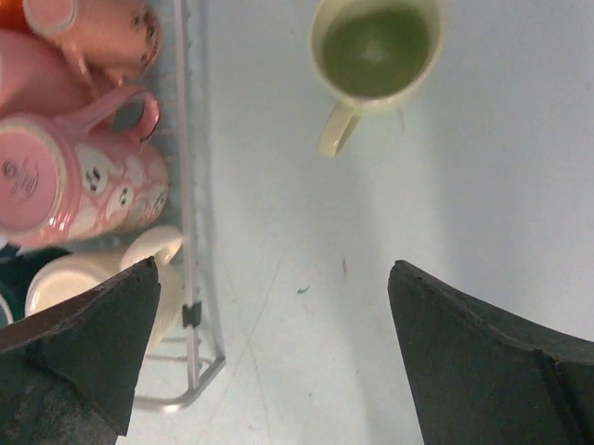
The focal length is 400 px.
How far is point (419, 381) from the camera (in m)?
0.119
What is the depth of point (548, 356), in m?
0.066
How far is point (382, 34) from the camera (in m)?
0.332
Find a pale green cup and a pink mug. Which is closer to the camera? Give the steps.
Pale green cup: pixel (376, 37), depth ≈ 33.5 cm
Pink mug: pixel (70, 178), depth ≈ 24.5 cm
Compare the depths: 24.5 < 33.5
Closer: pink mug
